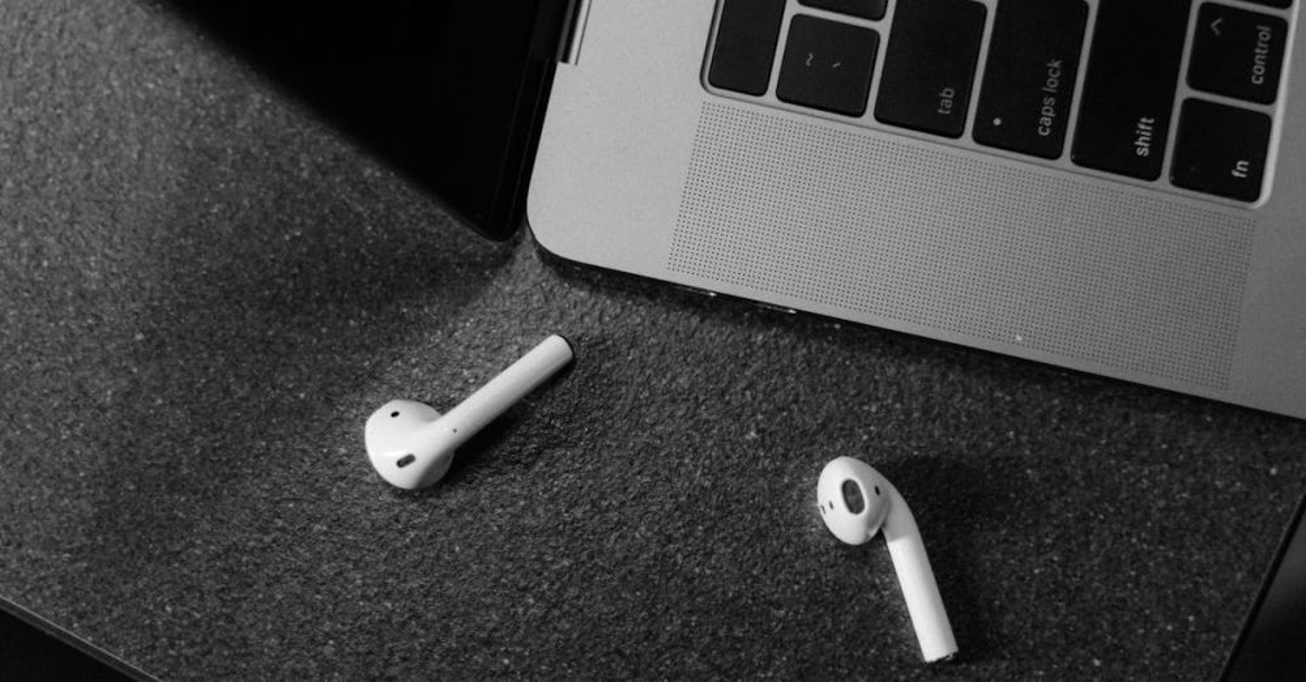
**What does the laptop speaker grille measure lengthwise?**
~10.2cm.

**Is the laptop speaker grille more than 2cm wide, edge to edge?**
Yes.

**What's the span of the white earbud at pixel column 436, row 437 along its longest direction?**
~4.1cm.

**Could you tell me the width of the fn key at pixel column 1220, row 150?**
~1.8cm.

